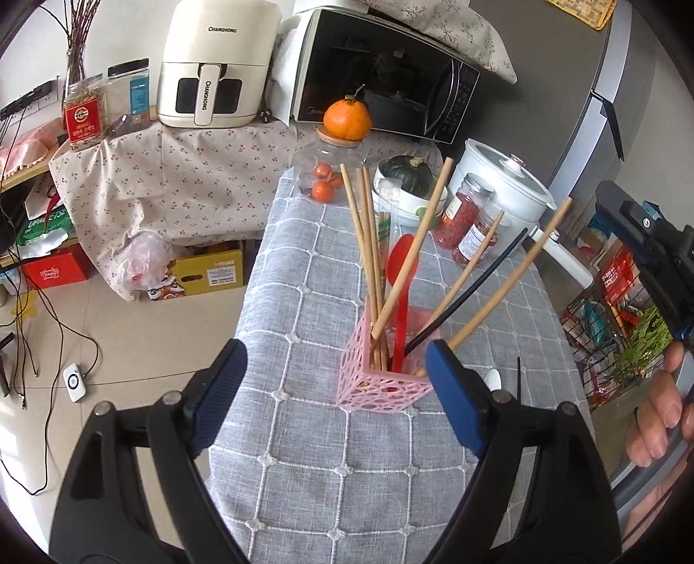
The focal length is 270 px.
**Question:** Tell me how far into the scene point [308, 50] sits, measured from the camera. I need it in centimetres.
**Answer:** 34.0

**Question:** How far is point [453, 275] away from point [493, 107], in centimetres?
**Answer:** 61.8

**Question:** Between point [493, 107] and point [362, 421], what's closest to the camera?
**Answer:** point [362, 421]

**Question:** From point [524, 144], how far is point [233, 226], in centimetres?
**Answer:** 81.3

